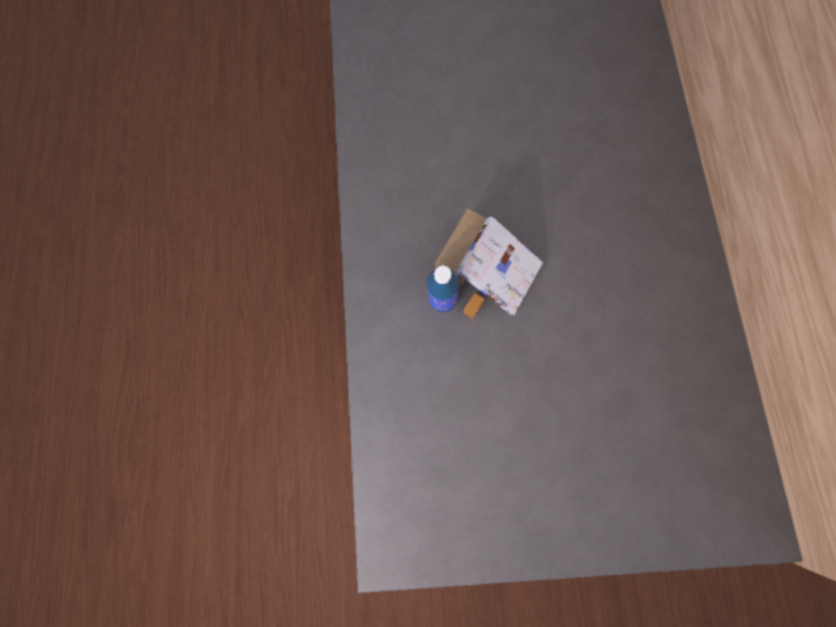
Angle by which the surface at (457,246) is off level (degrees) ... 0°
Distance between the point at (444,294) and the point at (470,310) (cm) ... 11.0cm
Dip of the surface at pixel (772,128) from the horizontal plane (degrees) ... 90°
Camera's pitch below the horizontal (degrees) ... 77°
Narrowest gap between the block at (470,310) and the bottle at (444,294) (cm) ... 2.3cm
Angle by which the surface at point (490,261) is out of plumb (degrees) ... 55°
